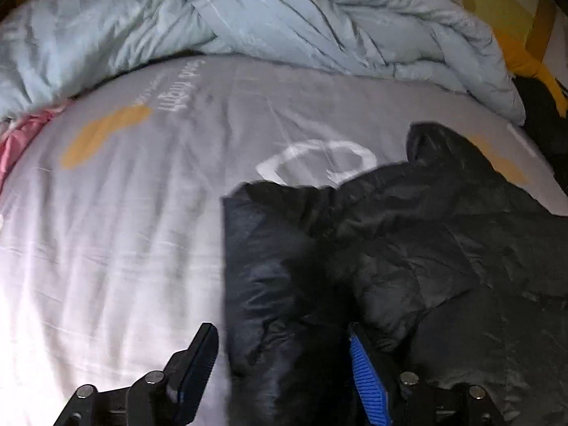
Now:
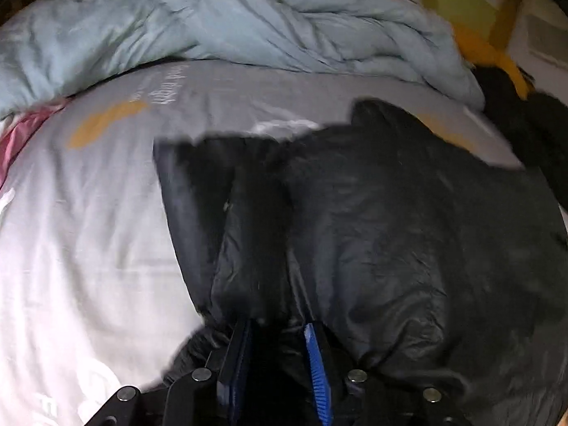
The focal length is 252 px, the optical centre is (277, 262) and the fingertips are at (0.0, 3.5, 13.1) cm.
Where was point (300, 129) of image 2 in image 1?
[346, 160]
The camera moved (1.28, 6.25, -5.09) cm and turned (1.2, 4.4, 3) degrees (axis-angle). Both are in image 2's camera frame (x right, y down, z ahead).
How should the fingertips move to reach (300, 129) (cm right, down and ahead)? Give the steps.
Same point in image 1: (346, 160)
Lens distortion: too large to triangulate
Depth ~ 28.4 cm
Right of the camera ~ 2.9 cm
Down from the camera ~ -16.6 cm
Offset = (right, down, depth) - fingertips = (2.9, -16.6, 28.4) - (0.0, 3.5, 13.1) = (2.9, -20.1, 15.3) cm
Between the fingers? no
